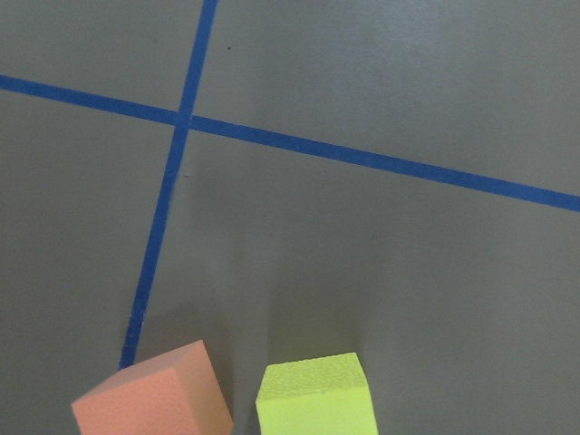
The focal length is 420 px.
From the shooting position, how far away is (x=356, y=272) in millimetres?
273

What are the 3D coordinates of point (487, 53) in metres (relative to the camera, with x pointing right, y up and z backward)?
(0.129, 0.107, -0.274)

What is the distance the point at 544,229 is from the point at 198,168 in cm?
22.9

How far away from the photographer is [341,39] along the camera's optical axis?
279 mm

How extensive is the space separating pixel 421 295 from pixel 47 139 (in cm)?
27.3

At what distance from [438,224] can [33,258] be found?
272mm

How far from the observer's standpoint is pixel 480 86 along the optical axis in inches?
10.77

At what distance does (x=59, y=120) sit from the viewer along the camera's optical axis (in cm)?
28.7

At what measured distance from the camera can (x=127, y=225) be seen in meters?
0.28

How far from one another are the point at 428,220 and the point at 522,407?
0.13 m

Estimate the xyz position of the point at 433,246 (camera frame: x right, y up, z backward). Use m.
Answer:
(0.093, -0.020, -0.271)

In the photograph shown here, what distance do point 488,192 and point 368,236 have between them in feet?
0.27

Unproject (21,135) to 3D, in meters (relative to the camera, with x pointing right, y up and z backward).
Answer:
(-0.186, 0.056, -0.288)

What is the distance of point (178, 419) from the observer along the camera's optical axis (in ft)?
0.68

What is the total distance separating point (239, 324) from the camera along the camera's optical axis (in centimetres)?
27.5

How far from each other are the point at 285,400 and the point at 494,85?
232mm

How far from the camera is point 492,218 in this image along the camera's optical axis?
0.27 m

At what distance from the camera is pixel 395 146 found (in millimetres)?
275
